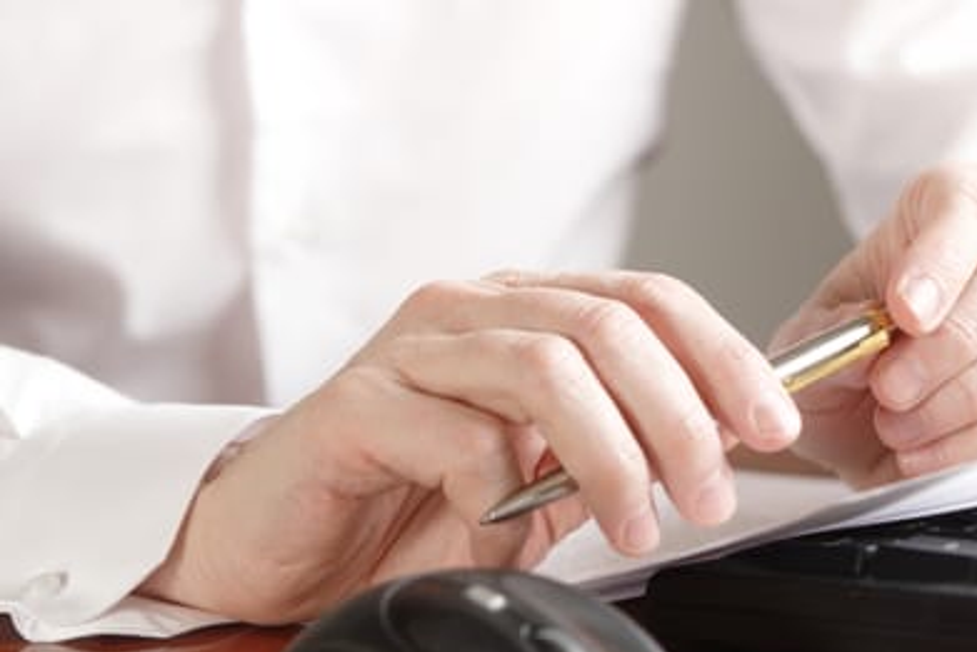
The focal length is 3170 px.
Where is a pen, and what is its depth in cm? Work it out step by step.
Location: (785, 368)
Edges: (481, 518), (890, 323)
Size in the image = √((890 - 481)² + (518 - 323)²) = 453 px
Physical size ≈ 13.1 cm
Depth = focal length × physical size / size in the image = 3170 × 13.1 / 453 = 91.7 cm
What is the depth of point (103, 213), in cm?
127.4
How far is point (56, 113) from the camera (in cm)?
124.9
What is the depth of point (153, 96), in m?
1.267
